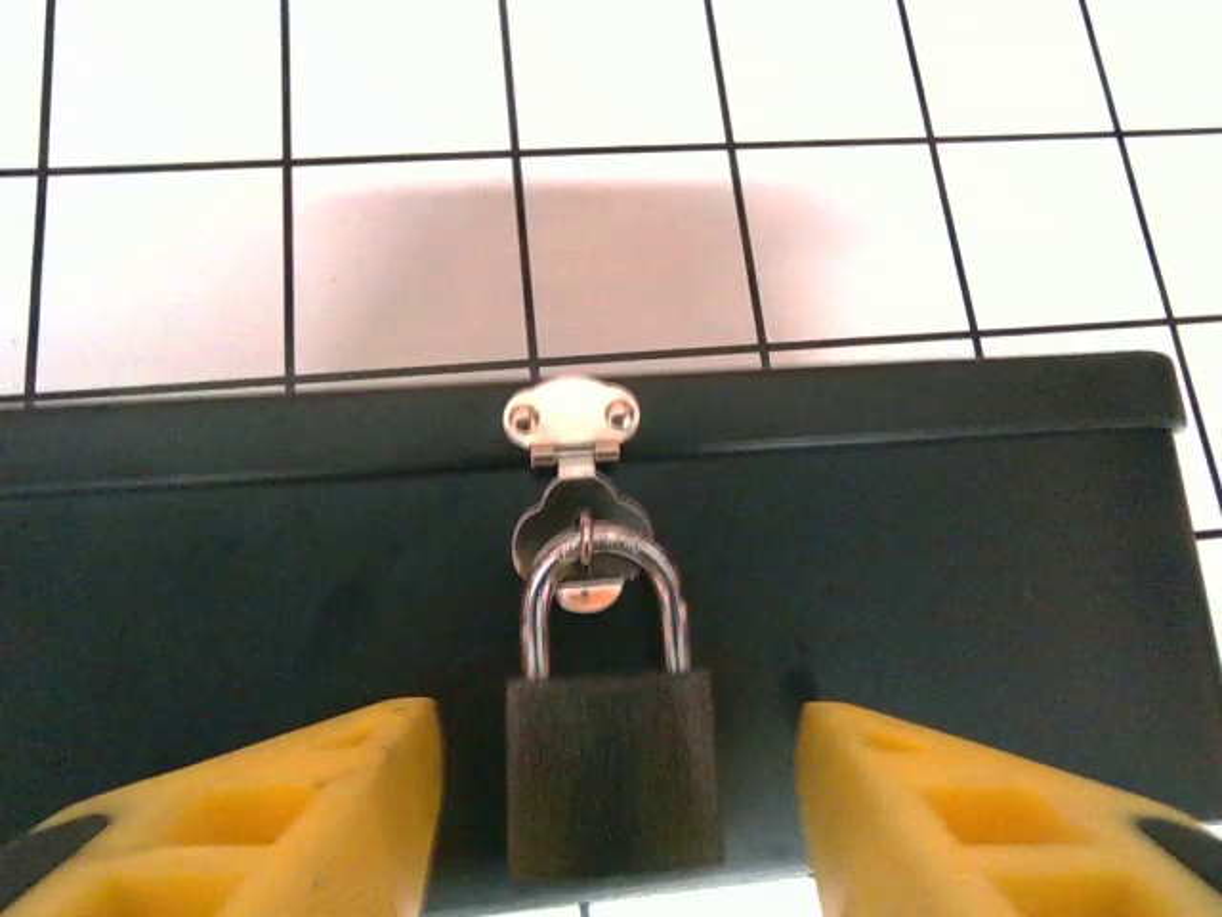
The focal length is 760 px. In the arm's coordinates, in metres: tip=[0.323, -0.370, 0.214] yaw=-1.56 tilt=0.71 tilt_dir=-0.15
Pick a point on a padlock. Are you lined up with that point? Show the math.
Padlock: at (613, 763)
Spot straight below the gripper: (618, 738)
Offset right in the image ≈ -0.001 m
Offset up in the image ≈ -0.003 m
Image right, in the arm's axes = (cos(yaw), sin(yaw)) = (cos(-1.56), sin(-1.56)) = (0.011, -1.000)
Image up, in the arm's axes = (-sin(yaw), cos(yaw)) = (1.000, 0.011)
Move = offset right × image right + offset up × image up = -0.001 × (0.011, -1.000) + (-0.003) × (1.000, 0.011) = (-0.003, 0.001) m
Goal = tip + move = (0.323, -0.370) + (-0.003, 0.001) = (0.320, -0.369) m
Distance to move = √((-0.003)² + 0.001²) = 0.003 m
Lined up (within 0.02 m)? 0.003 < 0.02, so yes
